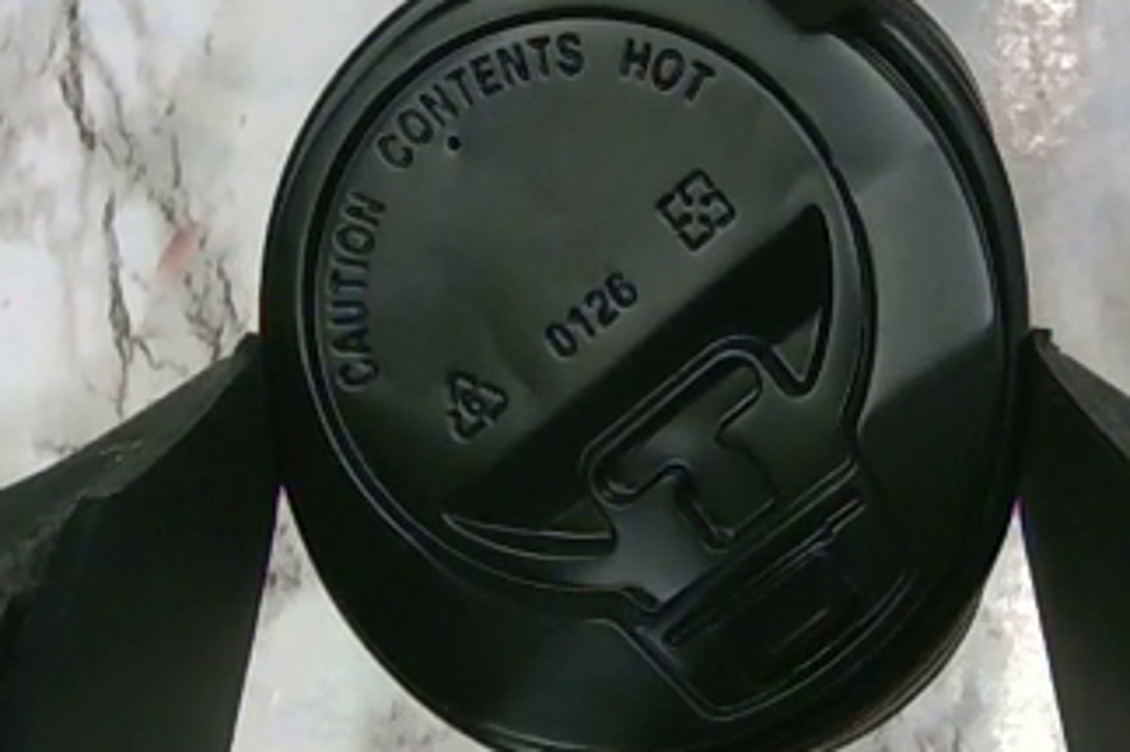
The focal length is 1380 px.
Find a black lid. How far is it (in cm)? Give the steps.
Position in the image: (648, 281)
Edges: (274, 353), (1012, 353)
Size in pixels = 1012 − 274 = 738 px
Physical size ≈ 7.6 cm
Distance = focal length × physical size / size in pixels = 1380 × 7.6 / 738 = 14.2 cm
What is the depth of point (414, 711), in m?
0.267
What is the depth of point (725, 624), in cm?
13.3
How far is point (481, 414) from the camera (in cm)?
13.9
